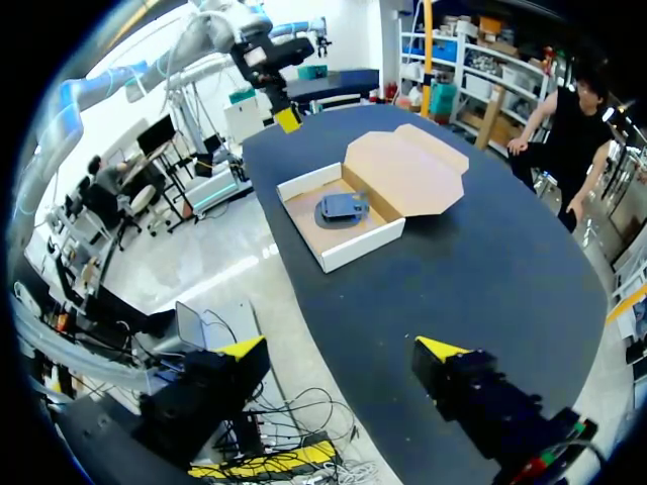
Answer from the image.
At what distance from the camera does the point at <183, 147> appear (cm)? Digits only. 202.4
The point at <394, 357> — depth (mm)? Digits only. 240
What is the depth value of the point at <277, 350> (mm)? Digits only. 950
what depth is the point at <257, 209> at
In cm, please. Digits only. 155.3
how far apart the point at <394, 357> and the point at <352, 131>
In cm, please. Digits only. 64.5
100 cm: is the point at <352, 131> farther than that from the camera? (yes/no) no
